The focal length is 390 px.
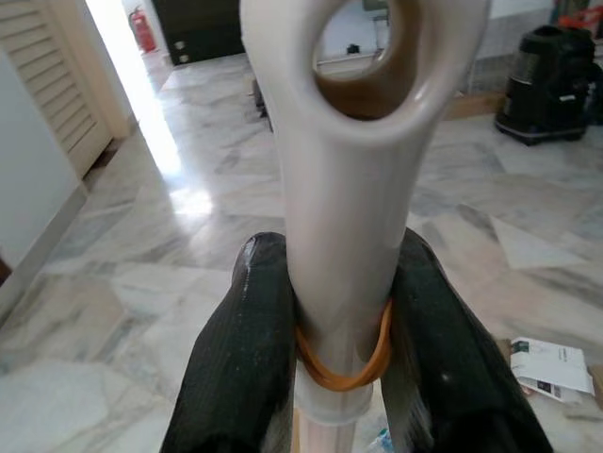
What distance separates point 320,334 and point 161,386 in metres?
1.03

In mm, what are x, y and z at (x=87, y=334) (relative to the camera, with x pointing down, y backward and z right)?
(325, -1139, -643)

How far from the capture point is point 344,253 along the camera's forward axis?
0.209 feet

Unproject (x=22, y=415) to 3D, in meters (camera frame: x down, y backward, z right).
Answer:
(0.474, -0.960, -0.700)

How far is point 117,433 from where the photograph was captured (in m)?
0.89

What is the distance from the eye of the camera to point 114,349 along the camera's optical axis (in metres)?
1.08

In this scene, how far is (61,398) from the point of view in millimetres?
980

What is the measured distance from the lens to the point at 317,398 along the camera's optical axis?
93 mm

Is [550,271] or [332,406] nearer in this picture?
[332,406]

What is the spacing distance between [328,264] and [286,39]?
0.04m

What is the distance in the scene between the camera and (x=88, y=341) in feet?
3.67

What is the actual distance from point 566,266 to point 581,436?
1.492ft

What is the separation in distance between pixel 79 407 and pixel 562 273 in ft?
4.25

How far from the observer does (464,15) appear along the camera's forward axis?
0.07 meters

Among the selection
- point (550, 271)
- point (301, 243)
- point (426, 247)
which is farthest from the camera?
point (550, 271)

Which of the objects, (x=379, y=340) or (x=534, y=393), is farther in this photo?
(x=534, y=393)

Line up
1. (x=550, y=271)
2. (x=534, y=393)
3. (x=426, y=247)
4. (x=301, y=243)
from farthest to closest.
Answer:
(x=550, y=271)
(x=534, y=393)
(x=426, y=247)
(x=301, y=243)

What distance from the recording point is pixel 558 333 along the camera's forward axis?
35.61 inches

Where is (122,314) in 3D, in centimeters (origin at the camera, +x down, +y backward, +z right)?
(27.6, -118.0, -55.7)

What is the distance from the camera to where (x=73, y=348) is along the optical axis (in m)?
1.10

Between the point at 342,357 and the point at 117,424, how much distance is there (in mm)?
1040

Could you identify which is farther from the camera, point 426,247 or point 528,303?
point 528,303

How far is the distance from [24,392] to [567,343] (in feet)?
4.45
